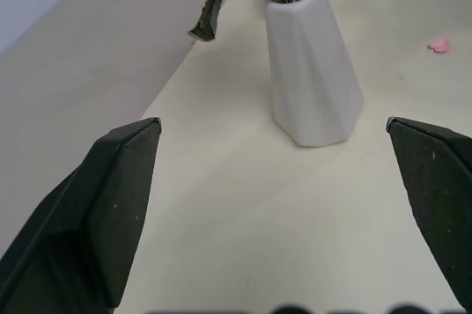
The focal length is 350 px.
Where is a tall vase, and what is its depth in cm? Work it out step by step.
Position in the image: (317, 99)
Endpoints: (271, 75), (346, 50)
Size in pixels = sqrt((346 - 271)^2 + (75 - 50)^2) = 79 px
Physical size ≈ 5.8 cm
Distance = focal length * physical size / size in pixels = 350 * 5.8 / 79 = 25.7 cm
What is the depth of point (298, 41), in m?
0.23
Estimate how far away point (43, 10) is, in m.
0.69
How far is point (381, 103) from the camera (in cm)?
31.9
